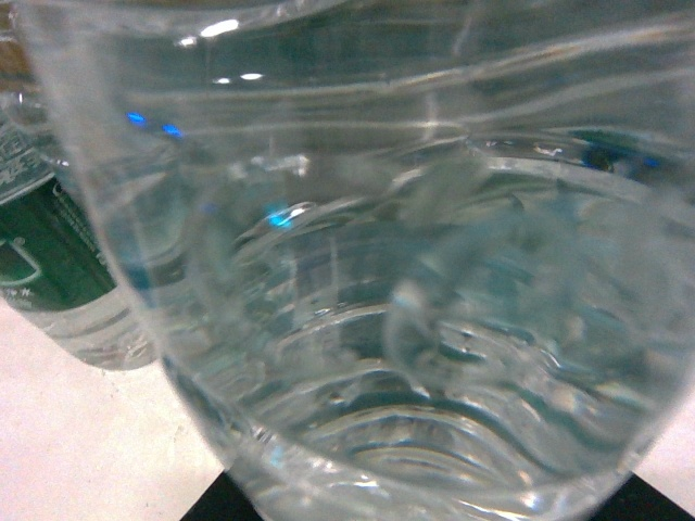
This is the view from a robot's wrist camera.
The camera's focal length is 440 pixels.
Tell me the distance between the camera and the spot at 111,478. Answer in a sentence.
The estimated depth of the spot at 111,478 from the camera is 195mm.
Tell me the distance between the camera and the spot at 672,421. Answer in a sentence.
The estimated depth of the spot at 672,421 from the camera is 181mm.
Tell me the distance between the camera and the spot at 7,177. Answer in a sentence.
The estimated depth of the spot at 7,177 from the camera is 138mm.
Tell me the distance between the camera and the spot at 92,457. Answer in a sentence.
The estimated depth of the spot at 92,457 from the camera is 203mm.
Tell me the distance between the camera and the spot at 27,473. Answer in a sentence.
The estimated depth of the spot at 27,473 from the camera is 201mm.
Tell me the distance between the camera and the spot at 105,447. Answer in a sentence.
The estimated depth of the spot at 105,447 from the camera is 205mm.
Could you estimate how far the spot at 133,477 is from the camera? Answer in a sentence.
The distance between the lens and the spot at 133,477 is 195mm.
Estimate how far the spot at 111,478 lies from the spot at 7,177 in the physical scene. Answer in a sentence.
The estimated distance from the spot at 111,478 to the spot at 7,177 is 137mm.
